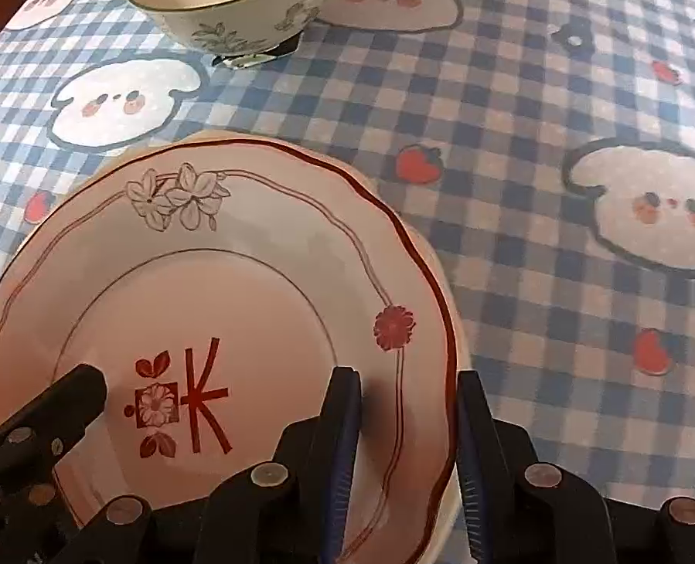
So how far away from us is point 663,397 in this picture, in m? 0.17 m
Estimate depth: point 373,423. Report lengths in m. 0.12 m
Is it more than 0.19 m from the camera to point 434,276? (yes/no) no
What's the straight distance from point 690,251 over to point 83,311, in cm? 28 cm
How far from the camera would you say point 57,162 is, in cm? 25 cm
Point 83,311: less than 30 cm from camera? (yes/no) yes
